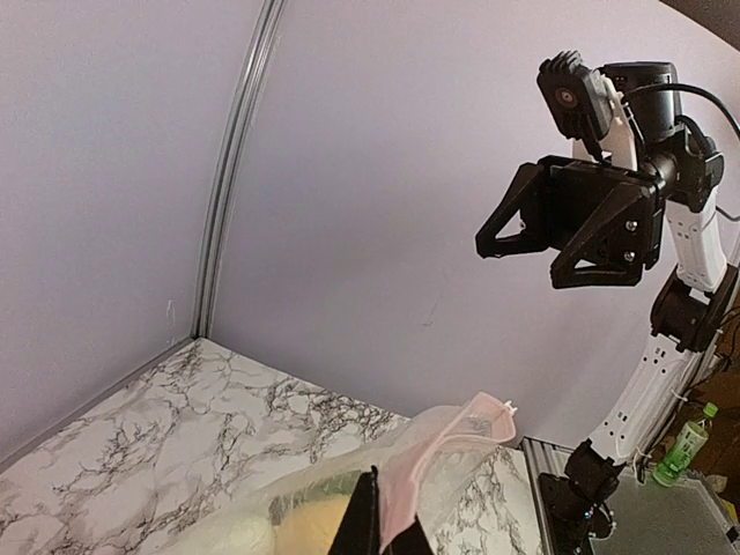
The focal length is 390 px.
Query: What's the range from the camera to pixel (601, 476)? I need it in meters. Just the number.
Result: 0.457
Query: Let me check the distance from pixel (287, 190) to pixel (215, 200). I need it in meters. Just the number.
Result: 0.146
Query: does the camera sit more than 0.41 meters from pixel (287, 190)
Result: yes
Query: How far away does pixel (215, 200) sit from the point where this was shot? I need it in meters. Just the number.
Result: 0.698
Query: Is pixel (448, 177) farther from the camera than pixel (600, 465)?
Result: yes
